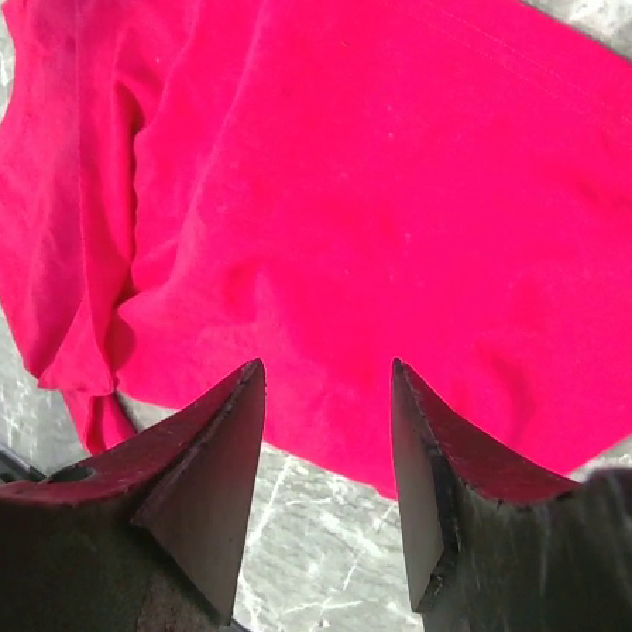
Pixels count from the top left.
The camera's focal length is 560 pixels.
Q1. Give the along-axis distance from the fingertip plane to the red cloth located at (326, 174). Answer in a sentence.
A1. Along the tool axis, the red cloth located at (326, 174) sits beyond the tool tip by 0.140m.

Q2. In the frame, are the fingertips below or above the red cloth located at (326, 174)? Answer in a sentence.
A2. In the frame, the fingertips are below the red cloth located at (326, 174).

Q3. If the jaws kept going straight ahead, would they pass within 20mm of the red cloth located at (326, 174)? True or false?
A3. False

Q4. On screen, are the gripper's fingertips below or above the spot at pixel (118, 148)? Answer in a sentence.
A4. In the photo, the gripper's fingertips are below the spot at pixel (118, 148).

